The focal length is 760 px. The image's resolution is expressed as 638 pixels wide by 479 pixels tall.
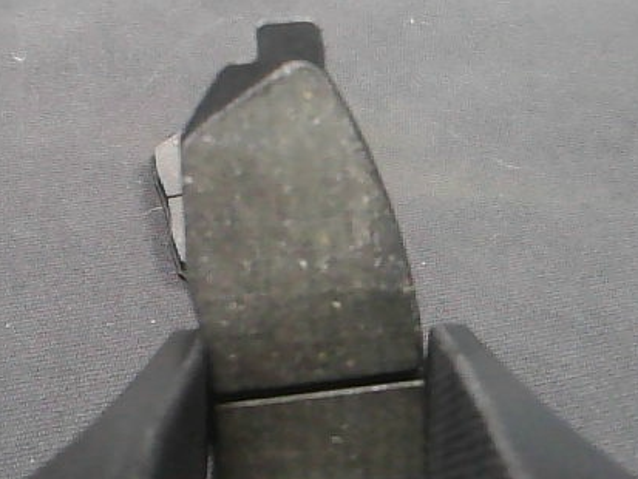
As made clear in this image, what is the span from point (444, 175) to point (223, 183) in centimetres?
36.3

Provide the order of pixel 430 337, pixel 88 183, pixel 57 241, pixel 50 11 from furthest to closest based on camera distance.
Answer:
1. pixel 50 11
2. pixel 88 183
3. pixel 57 241
4. pixel 430 337

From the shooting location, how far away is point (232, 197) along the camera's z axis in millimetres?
122

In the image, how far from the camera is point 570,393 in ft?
1.278

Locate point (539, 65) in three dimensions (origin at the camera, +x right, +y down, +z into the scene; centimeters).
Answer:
(16.2, -12.7, 55.4)

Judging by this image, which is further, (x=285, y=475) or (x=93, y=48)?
(x=93, y=48)

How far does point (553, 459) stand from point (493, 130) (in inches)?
17.33

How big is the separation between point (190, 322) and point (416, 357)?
0.913 ft

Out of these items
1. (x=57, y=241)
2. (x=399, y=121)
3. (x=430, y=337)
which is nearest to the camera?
(x=430, y=337)

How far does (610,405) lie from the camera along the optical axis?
0.388m

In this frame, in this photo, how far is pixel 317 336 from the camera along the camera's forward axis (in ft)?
0.398

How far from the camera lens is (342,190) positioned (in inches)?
4.85

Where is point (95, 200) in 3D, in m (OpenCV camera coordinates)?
(-0.127, -0.022, 0.430)

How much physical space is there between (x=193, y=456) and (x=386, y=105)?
421mm

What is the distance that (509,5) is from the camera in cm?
59.9

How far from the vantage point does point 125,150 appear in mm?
456

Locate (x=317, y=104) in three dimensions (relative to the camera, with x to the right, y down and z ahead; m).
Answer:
(0.000, -0.022, 0.124)

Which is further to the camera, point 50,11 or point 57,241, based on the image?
point 50,11

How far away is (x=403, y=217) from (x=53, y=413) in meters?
0.213

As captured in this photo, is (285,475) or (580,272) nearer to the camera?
(285,475)

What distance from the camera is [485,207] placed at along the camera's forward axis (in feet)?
1.509

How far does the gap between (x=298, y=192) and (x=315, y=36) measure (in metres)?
0.096

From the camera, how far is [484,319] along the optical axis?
16.15 inches
